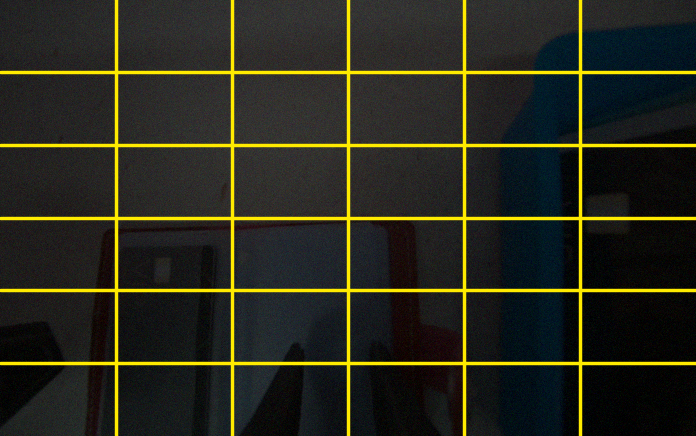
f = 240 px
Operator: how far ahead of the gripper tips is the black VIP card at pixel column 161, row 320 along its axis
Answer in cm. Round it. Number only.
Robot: 2
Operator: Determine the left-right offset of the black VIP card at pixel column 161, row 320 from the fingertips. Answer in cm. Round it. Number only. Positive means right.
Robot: -8
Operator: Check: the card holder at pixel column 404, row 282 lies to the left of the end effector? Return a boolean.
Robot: False
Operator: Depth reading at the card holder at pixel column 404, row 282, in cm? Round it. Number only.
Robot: 10
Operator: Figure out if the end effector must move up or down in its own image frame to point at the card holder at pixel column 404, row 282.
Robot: up
